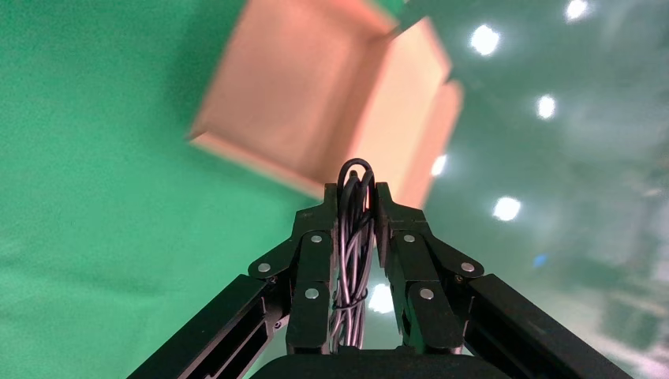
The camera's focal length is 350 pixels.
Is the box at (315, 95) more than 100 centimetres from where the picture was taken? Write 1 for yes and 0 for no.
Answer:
0
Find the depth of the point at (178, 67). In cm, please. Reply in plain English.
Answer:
Approximately 36.3 centimetres.
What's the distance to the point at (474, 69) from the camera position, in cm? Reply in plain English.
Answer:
Somewhere near 60.8 centimetres.
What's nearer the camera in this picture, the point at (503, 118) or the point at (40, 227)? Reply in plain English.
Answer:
The point at (40, 227) is nearer the lens.
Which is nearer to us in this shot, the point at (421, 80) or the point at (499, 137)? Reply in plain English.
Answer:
The point at (421, 80), by the look of it.
